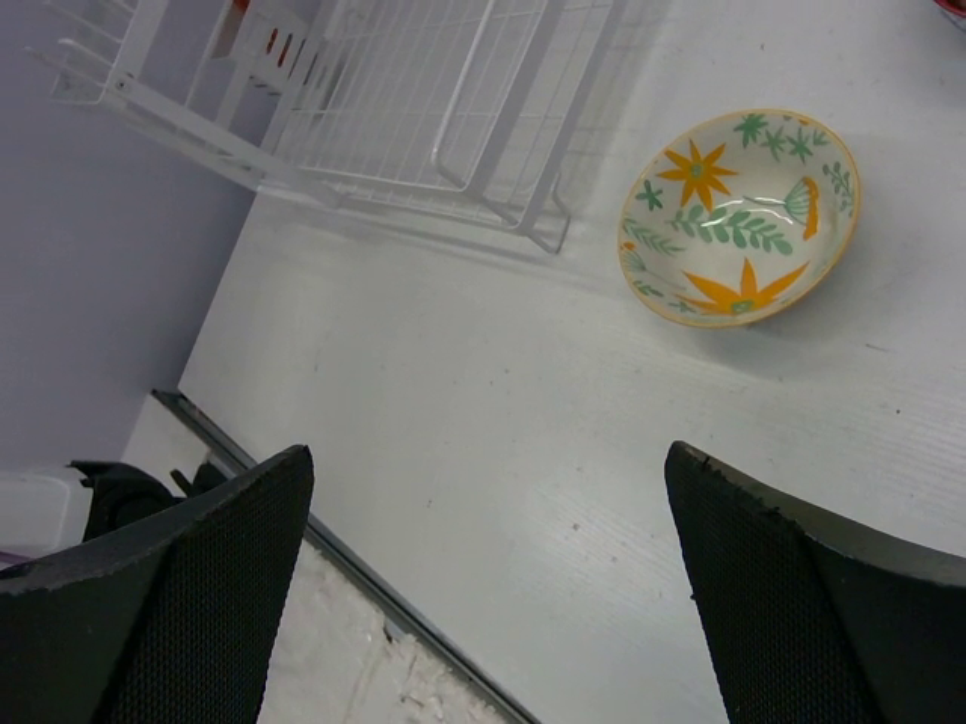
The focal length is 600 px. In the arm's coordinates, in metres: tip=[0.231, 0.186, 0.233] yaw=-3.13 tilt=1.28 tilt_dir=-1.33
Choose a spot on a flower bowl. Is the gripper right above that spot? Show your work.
Flower bowl: at (740, 217)
Spot straight below the gripper: (745, 511)
Gap right in the image ≈ 0.024 m
Gap up in the image ≈ 0.165 m
Image right, in the arm's axes = (cos(yaw), sin(yaw)) = (cos(-3.13), sin(-3.13)) = (-1.000, -0.012)
Image up, in the arm's axes = (-sin(yaw), cos(yaw)) = (0.012, -1.000)
Move = gap right × image right + gap up × image up = 0.024 × (-1.000, -0.012) + 0.165 × (0.012, -1.000) = (-0.022, -0.165) m
Target = tip + move = (0.231, 0.186) + (-0.022, -0.165) = (0.209, 0.021) m
Length of the move = √((-0.022)² + (-0.165)²) = 0.166 m
Lined up (within 0.02 m)? 0.166 ≥ 0.02, so no
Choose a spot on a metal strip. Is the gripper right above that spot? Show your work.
Metal strip: at (400, 614)
Spot straight below the gripper: (745, 511)
Gap right in the image ≈ -0.250 m
Gap up in the image ≈ -0.059 m
Image right, in the arm's axes = (cos(yaw), sin(yaw)) = (cos(-3.13), sin(-3.13)) = (-1.000, -0.012)
Image up, in the arm's axes = (-sin(yaw), cos(yaw)) = (0.012, -1.000)
Move = gap right × image right + gap up × image up = -0.250 × (-1.000, -0.012) + (-0.059) × (0.012, -1.000) = (0.249, 0.062) m
Target = tip + move = (0.231, 0.186) + (0.249, 0.062) = (0.480, 0.248) m
Length of the move = √(0.249² + 0.062²) = 0.257 m
Lined up (within 0.02 m)? 0.257 ≥ 0.02, so no
